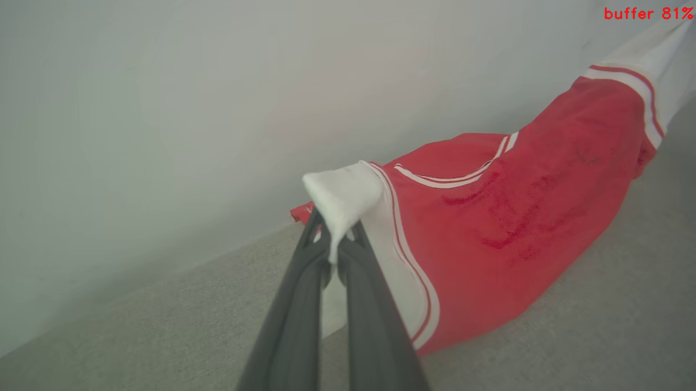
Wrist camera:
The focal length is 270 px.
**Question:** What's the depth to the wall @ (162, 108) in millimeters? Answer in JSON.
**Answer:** {"value_mm": 310}

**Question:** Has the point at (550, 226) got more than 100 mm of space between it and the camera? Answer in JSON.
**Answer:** {"value": true}

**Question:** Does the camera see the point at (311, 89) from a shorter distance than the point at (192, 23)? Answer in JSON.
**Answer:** {"value": false}

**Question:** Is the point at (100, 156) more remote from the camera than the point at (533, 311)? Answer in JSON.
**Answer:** {"value": true}

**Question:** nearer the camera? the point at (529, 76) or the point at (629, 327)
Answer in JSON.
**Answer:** {"value": "point at (629, 327)"}

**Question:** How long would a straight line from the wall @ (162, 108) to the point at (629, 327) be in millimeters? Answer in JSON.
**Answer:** {"value_mm": 477}

